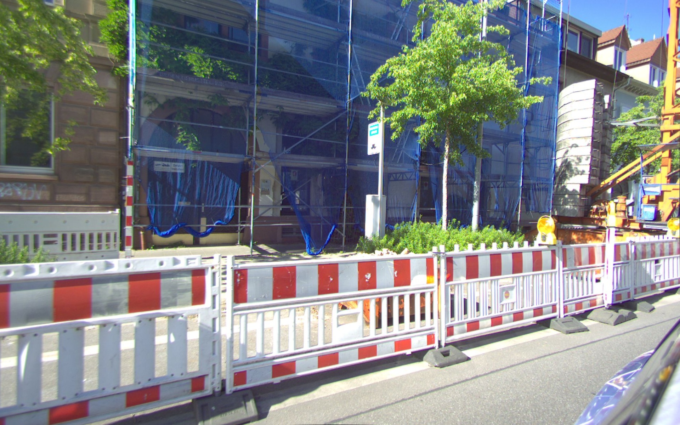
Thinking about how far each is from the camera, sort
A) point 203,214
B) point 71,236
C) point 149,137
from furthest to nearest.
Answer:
point 203,214 > point 149,137 > point 71,236

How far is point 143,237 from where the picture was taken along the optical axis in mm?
8654

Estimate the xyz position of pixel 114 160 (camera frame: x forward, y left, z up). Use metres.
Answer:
(8.39, 5.26, 1.10)

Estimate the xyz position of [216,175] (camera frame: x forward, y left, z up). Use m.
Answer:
(8.08, 2.72, 0.74)

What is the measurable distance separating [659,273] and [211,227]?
8.78m

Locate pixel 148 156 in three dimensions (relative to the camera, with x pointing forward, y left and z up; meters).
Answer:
(8.96, 4.76, 1.29)

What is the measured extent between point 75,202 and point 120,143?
1642 mm

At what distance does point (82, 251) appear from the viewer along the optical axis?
804cm

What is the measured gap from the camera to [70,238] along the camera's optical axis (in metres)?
6.53

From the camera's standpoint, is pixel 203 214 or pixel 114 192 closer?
pixel 114 192

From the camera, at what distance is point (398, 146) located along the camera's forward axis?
41.0 feet

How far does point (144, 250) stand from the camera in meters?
8.52

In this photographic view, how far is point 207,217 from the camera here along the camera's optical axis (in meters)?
9.86

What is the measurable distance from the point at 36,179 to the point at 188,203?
126 inches

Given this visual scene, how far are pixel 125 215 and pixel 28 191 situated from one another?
190cm

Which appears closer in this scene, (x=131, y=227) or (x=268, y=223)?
(x=131, y=227)

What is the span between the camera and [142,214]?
881 centimetres

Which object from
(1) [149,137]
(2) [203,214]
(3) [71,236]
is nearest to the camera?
(3) [71,236]

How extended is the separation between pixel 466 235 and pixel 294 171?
14.3 ft

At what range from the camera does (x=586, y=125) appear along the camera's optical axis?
10.5m

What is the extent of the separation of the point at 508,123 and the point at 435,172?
640 cm

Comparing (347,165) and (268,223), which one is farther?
(268,223)

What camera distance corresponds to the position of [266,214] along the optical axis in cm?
1035
